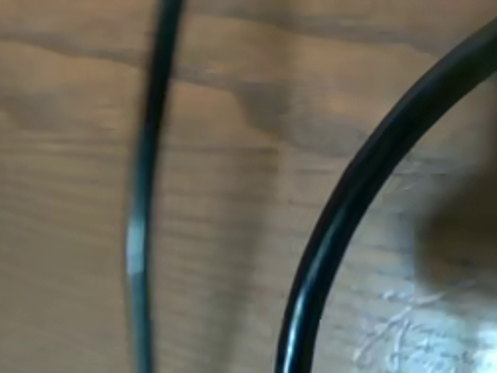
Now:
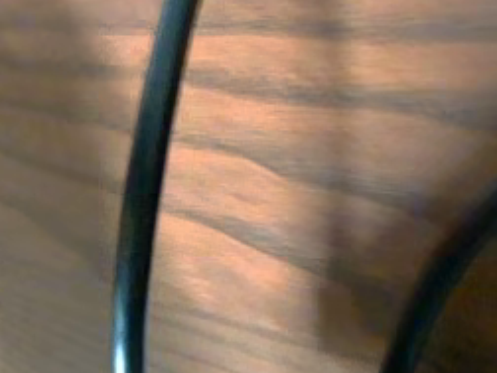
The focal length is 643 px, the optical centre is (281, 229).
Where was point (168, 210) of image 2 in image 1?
[86, 53]
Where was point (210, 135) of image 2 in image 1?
out of view
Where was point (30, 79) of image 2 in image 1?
out of view
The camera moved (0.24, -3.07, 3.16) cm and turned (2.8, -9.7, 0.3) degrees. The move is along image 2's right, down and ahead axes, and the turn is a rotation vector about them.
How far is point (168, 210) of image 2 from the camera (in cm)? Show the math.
Match in image 1: (86, 53)
Lens distortion: small
With the camera's turn undone = (86, 53) rotated by (-2.8, 9.7, -0.3) degrees = (201, 93)
Disparity in y = 93 − 210 = -117 px
Pixels from centre = 93 − 229 = -136 px
Depth = (focal length × move down − pixels from centre × move ahead) ÷ disparity = (643 × (-3.07) − (-136) × 3.16) ÷ (-117) = (-1974.01 − (-429.76)) ÷ (-117) = -1544.25 ÷ (-117) = 13.2 cm
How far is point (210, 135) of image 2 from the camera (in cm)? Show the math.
Match in image 1: out of view, so can't triangulate
Estimated depth ≈ 11.7 cm
